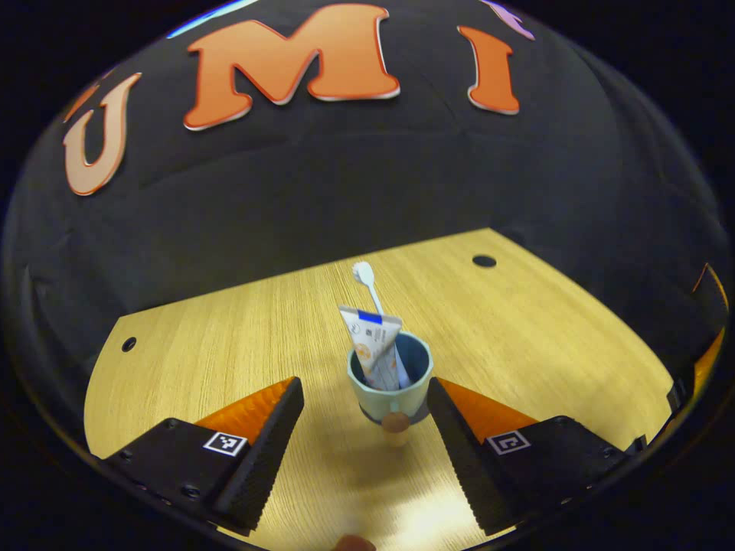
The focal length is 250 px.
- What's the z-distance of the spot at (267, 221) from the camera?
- Looks like 41.7 cm.
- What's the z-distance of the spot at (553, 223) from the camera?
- Looks like 60.5 cm.
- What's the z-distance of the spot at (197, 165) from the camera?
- Looks like 30.2 cm.
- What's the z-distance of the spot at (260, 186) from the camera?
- Looks like 36.6 cm.
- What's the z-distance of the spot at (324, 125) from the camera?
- Looks like 32.8 cm.
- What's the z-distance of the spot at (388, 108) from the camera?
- Looks like 32.7 cm.
